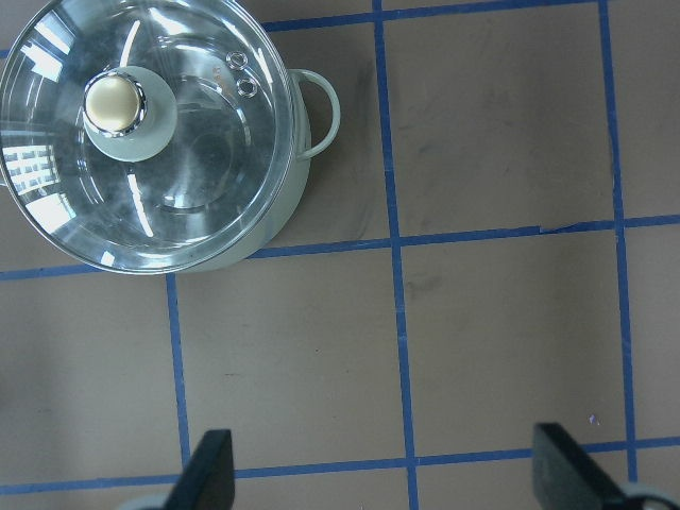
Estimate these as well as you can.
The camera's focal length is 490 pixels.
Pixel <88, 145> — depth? 43.2 centimeters
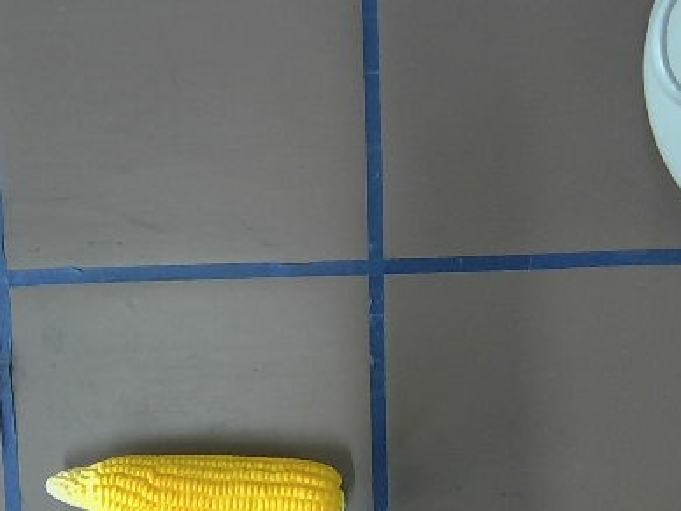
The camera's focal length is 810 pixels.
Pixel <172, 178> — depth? 51.0 centimeters
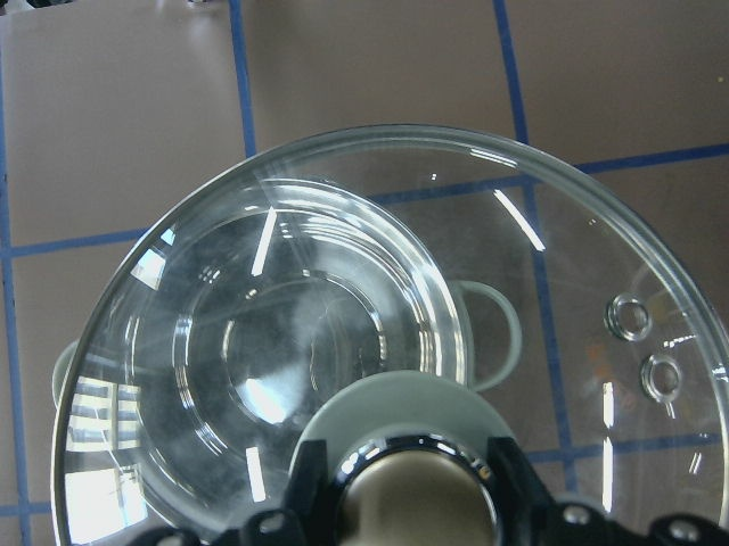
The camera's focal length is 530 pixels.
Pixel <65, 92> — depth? 48.6 centimeters
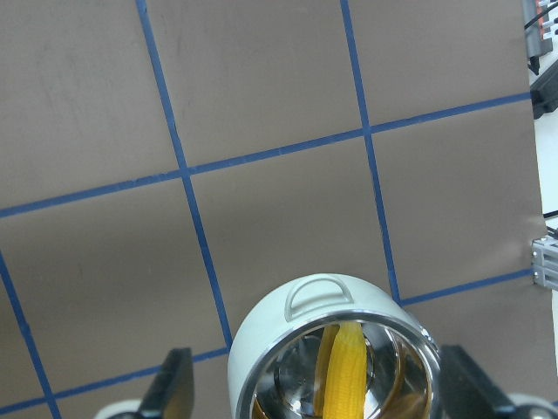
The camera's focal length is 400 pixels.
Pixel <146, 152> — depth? 48.7 centimeters
